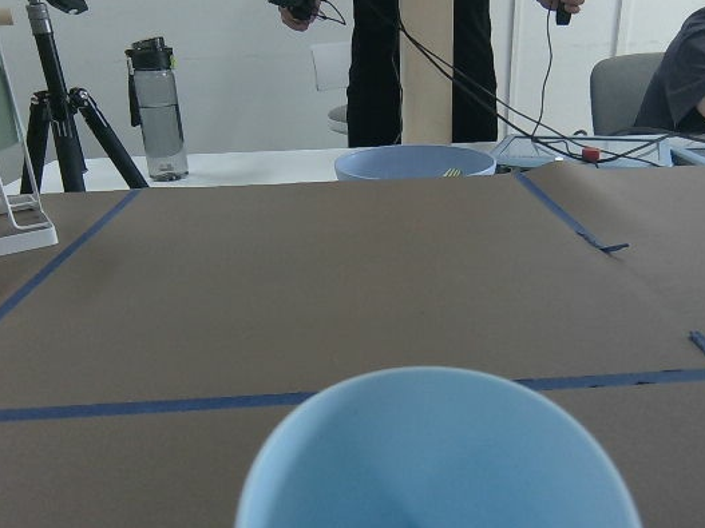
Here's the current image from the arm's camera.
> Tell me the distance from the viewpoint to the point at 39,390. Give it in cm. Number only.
31.4
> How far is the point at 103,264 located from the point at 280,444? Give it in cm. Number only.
35.4
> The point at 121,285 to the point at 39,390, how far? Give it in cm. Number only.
12.8
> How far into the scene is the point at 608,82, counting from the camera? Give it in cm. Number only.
168.8
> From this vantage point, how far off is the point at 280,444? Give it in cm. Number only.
16.1
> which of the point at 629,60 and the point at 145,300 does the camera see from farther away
point at 629,60
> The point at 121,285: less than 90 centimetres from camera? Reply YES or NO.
YES.
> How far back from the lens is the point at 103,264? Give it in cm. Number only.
47.0
